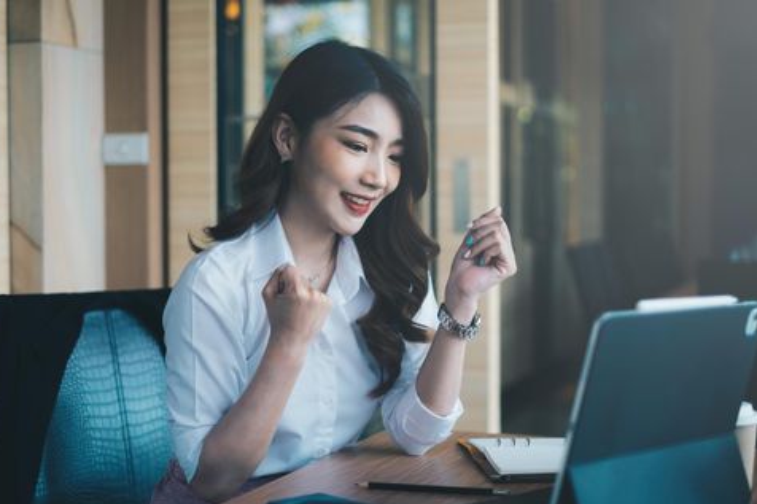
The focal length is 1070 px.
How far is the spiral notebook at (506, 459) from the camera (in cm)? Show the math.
Edges: (460, 445), (565, 445)
Physical size across the line of sight ≈ 14.7 cm
Size in the image = 565 - 460 = 105 px
Distance from the camera = focal length · physical size / size in the image = 1070 · 14.7 / 105 = 149.8 cm
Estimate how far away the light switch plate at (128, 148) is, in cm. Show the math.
Edges: (102, 148), (148, 148)
Physical size across the line of sight ≈ 15.3 cm
Size in the image = 148 - 102 = 46 px
Distance from the camera = focal length · physical size / size in the image = 1070 · 15.3 / 46 = 355.9 cm
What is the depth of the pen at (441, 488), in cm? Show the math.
Edges: (357, 485), (508, 492)
Physical size across the line of sight ≈ 19.2 cm
Size in the image = √((508 - 357)² + (492 - 485)²) = 151 px
Distance from the camera = focal length · physical size / size in the image = 1070 · 19.2 / 151 = 136.1 cm
